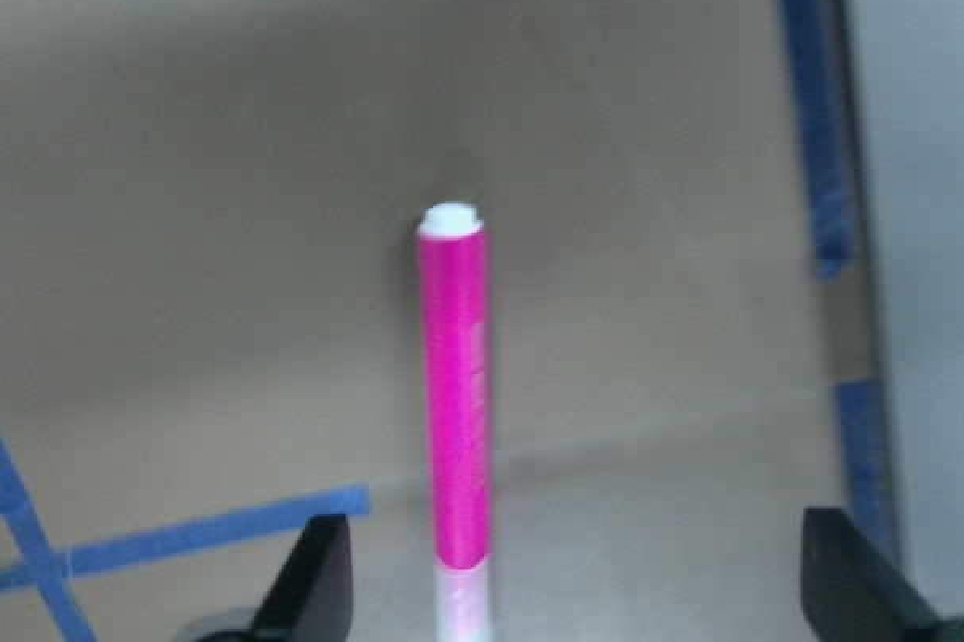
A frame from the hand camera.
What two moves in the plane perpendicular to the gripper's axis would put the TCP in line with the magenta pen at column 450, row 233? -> 2.8 cm to the left, then 6.1 cm up
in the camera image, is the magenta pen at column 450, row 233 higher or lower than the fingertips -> higher
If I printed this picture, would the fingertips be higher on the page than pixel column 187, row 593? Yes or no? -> yes
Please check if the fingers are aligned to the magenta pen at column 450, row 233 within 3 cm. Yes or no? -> no
